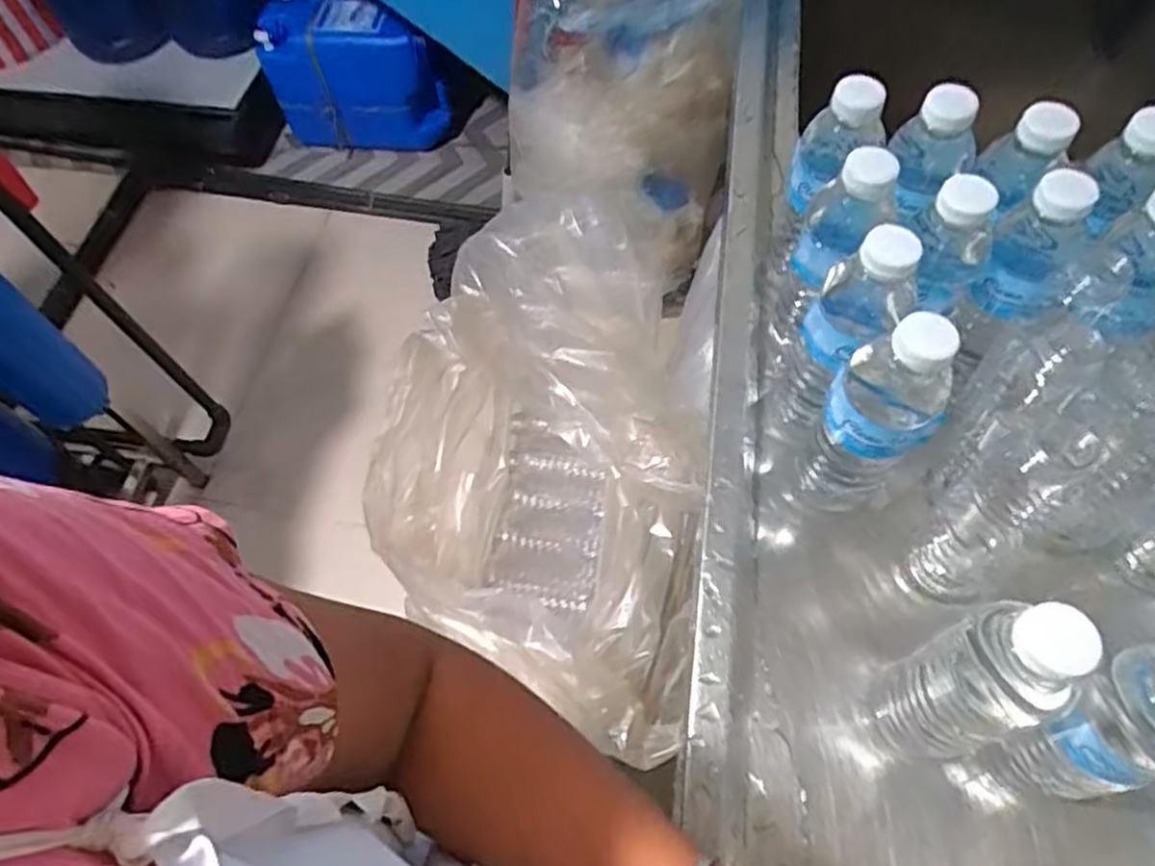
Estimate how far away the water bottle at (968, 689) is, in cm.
39.5
